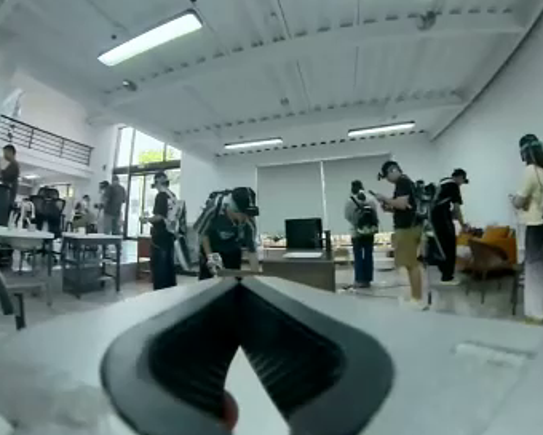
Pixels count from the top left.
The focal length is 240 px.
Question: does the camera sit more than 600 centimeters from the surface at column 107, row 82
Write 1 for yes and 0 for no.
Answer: 0

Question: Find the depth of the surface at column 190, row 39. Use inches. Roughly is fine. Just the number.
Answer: 73

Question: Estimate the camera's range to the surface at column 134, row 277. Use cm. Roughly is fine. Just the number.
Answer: 362

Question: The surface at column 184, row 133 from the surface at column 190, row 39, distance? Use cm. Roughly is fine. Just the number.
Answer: 256

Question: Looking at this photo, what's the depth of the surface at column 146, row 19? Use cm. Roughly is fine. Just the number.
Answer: 150

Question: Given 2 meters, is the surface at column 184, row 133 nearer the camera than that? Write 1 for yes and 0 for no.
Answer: 0

